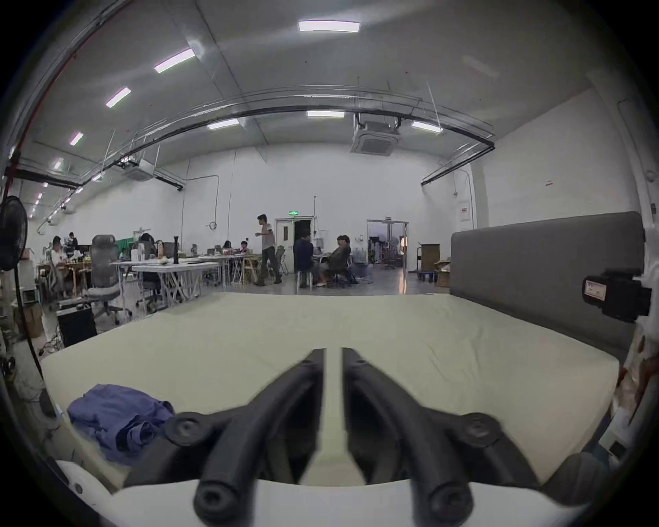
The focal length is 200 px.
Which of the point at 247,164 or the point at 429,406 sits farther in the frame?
the point at 247,164

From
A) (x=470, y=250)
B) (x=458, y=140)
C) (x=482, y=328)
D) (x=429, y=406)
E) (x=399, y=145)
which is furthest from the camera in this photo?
(x=399, y=145)

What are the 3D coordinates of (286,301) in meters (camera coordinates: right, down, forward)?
(-0.296, 0.249, 1.283)

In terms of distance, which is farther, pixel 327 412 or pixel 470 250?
pixel 470 250

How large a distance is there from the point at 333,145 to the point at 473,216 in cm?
618.8

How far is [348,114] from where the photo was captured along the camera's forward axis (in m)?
5.044

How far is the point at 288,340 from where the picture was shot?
2.244ft

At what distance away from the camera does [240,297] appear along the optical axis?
1.310 meters

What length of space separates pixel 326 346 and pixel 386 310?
0.539 m

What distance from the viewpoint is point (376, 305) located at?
47.28 inches

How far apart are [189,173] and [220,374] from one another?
9.679m

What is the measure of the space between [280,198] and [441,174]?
5.966 metres

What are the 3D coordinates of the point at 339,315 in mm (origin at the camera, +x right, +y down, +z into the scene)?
(50, 268, 992)

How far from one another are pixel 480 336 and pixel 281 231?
23.119ft

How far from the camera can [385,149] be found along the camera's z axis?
3.998m

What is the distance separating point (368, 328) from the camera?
0.805m

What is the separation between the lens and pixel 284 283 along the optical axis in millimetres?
5125

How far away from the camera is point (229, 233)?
690.7 centimetres

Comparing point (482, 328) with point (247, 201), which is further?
point (247, 201)

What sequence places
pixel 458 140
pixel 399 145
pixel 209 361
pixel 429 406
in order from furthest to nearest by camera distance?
1. pixel 399 145
2. pixel 458 140
3. pixel 209 361
4. pixel 429 406

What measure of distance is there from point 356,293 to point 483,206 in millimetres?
6490

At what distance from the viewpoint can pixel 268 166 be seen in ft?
22.397

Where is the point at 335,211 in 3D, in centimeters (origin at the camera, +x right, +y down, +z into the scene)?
(19.4, -196.8, 707.2)
